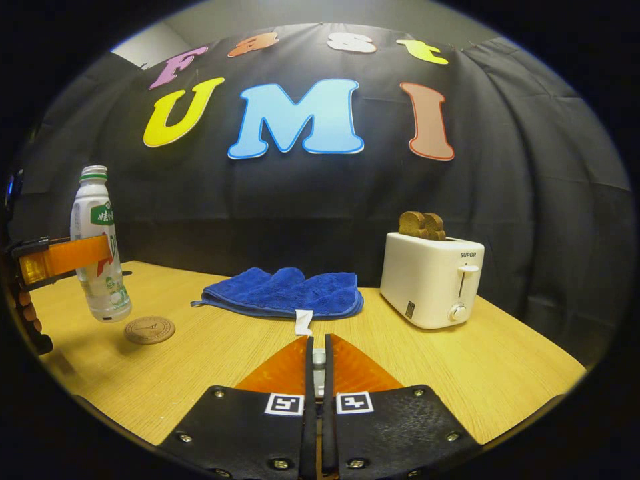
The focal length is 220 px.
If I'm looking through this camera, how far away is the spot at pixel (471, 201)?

About 49.8 cm from the camera.

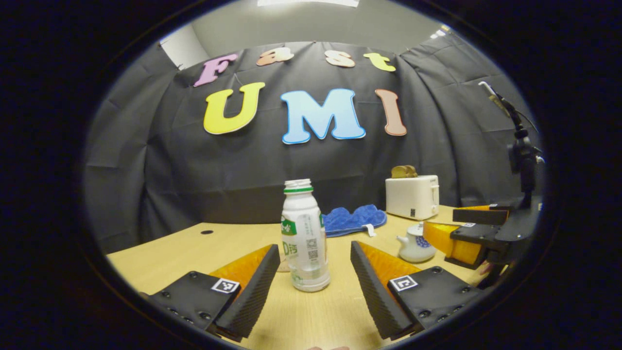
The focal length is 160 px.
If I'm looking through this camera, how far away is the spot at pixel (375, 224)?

About 48.6 cm from the camera.

